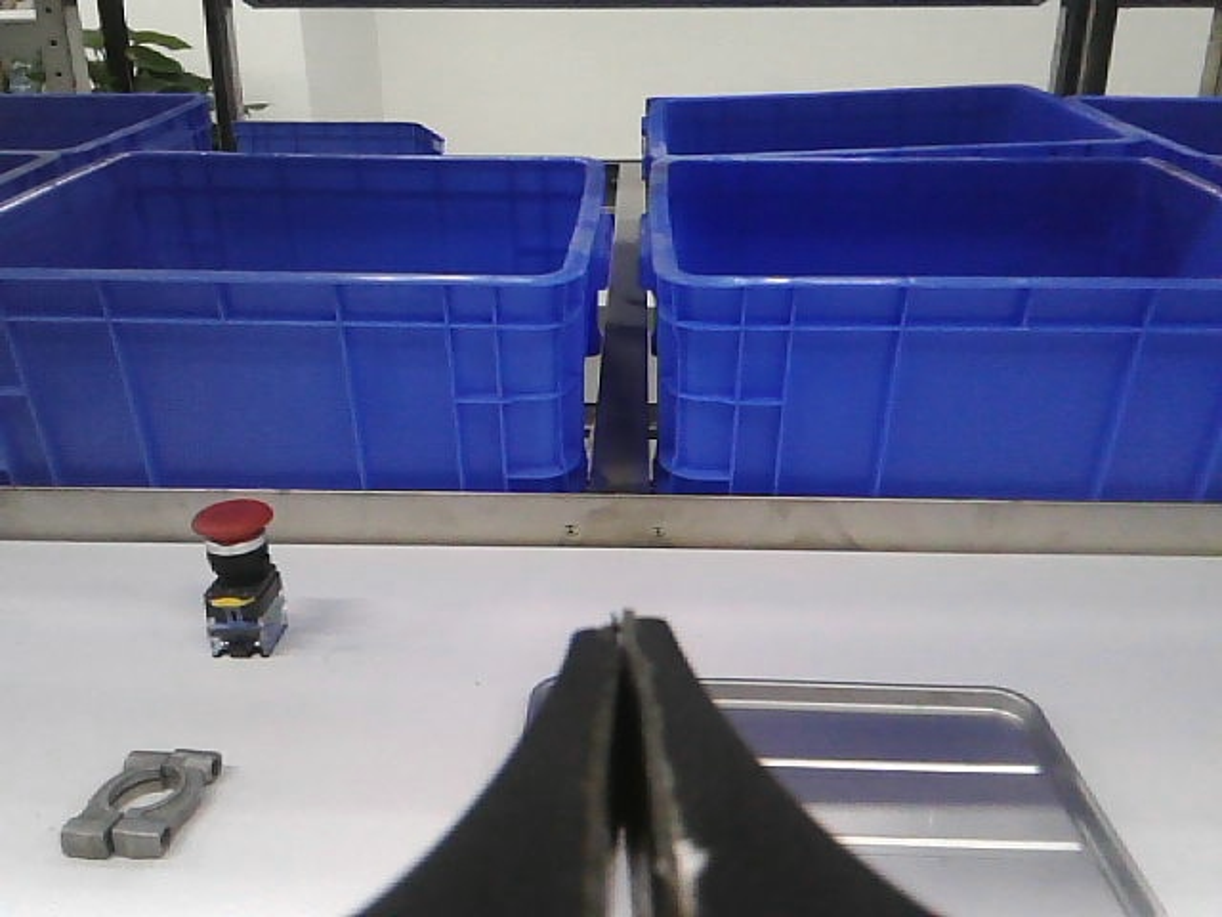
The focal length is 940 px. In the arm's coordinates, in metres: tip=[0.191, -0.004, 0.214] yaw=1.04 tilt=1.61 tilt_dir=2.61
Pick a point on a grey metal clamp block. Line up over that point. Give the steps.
Grey metal clamp block: pixel (138, 831)
Where the gripper would land: below the image
Offset right in the image ≈ -0.187 m
Offset up in the image ≈ 0.193 m
Image right, in the arm's axes = (cos(yaw), sin(yaw)) = (cos(1.04), sin(1.04)) = (0.506, 0.862)
Image up, in the arm's axes = (-sin(yaw), cos(yaw)) = (-0.862, 0.506)
Move = offset right × image right + offset up × image up = -0.187 × (0.506, 0.862) + 0.193 × (-0.862, 0.506) = (-0.261, -0.064) m
New position = tip + move = (0.191, -0.004) + (-0.261, -0.064) = (-0.070, -0.068) m
Length of the move = √((-0.261)² + (-0.064)²) = 0.269 m
Lined up to begin with (within 0.02 m)? 0.269 ≥ 0.02, so no
